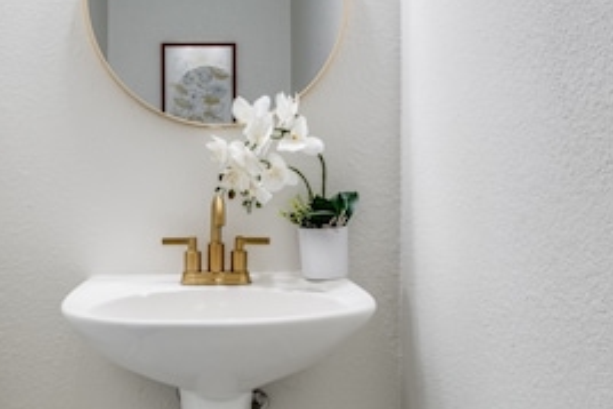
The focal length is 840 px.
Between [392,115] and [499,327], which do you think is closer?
[499,327]

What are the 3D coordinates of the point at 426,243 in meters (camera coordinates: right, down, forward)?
(0.23, 0.07, 1.68)

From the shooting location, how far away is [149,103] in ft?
5.86

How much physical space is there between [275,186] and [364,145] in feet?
0.85

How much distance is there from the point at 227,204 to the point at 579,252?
3.05ft

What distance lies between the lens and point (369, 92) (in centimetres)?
185

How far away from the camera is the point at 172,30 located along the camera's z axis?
179 cm

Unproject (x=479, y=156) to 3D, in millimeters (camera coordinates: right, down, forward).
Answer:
(272, -80, 1373)

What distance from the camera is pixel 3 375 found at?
178 cm

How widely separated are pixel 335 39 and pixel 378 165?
292 mm

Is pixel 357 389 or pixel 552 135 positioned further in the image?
pixel 357 389

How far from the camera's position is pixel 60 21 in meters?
1.74

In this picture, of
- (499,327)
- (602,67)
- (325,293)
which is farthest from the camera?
(325,293)

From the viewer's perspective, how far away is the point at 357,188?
1.86 meters

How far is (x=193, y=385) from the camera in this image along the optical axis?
1.52 metres

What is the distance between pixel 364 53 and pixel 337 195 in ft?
1.04

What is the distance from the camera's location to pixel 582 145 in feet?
3.36

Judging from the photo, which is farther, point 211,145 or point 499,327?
point 211,145

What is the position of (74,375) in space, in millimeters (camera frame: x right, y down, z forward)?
(-504, 369, 1806)

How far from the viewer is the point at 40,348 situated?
1.79m

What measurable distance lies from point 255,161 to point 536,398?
2.40 feet

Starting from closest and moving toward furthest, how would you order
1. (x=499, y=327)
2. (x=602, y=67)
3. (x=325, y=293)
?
(x=602, y=67)
(x=499, y=327)
(x=325, y=293)

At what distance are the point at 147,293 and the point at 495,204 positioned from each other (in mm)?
709
